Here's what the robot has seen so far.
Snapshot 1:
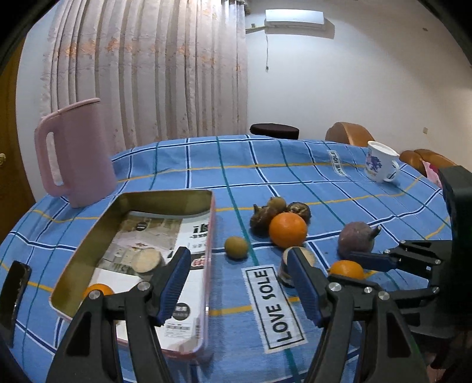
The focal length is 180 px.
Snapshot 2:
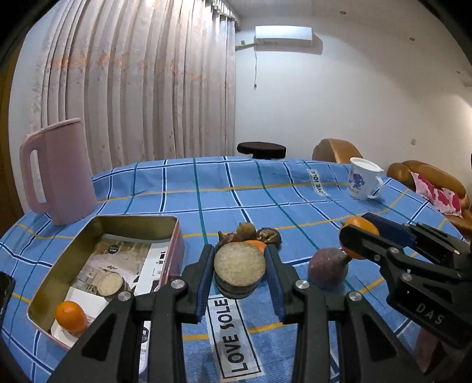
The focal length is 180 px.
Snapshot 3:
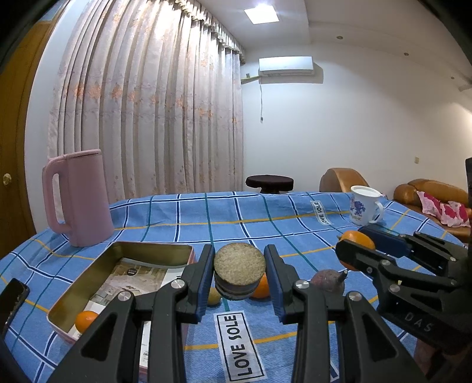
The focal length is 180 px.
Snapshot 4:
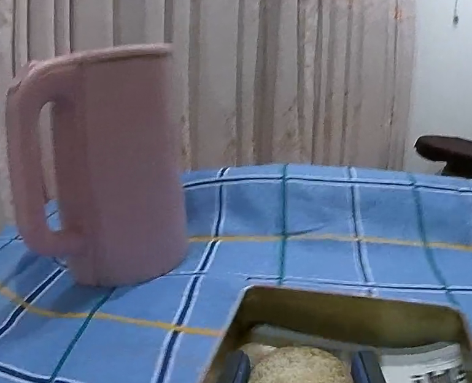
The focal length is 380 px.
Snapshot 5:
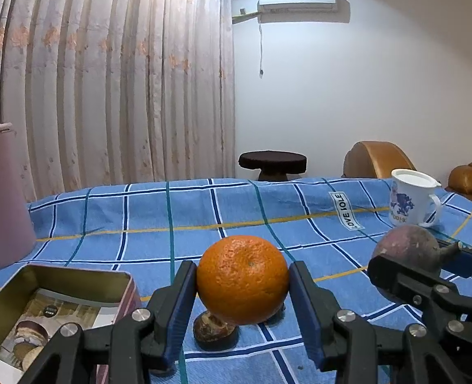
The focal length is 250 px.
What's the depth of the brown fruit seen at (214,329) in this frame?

Approximately 7.2 inches

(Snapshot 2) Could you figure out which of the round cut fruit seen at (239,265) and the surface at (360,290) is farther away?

The surface at (360,290)

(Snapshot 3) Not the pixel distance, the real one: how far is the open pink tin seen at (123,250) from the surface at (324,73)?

Approximately 118.7 inches

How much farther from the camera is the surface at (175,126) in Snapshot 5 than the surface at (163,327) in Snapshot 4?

57.8 inches

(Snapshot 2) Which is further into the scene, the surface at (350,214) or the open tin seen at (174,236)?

The surface at (350,214)

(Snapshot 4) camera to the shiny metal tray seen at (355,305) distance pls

Approximately 9.1 inches

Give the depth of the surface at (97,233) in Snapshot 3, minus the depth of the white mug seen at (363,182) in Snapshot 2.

-2.8 inches

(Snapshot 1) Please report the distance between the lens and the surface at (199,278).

Approximately 6.8 inches

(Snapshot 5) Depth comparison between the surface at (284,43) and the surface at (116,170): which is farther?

The surface at (284,43)

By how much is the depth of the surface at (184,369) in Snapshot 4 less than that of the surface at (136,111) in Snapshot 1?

29.2 inches

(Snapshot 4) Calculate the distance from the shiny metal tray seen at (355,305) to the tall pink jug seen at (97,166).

Approximately 9.2 inches

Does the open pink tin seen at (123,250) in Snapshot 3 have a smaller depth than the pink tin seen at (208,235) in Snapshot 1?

No

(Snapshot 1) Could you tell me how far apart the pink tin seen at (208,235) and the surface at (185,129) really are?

Approximately 54.9 inches

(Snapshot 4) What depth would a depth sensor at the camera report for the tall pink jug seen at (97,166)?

Approximately 12.2 inches

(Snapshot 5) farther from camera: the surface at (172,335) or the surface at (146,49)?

The surface at (146,49)

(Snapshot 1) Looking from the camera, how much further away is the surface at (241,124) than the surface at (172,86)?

Approximately 49.6 inches

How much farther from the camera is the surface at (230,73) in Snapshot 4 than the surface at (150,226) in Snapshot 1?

39.8 inches

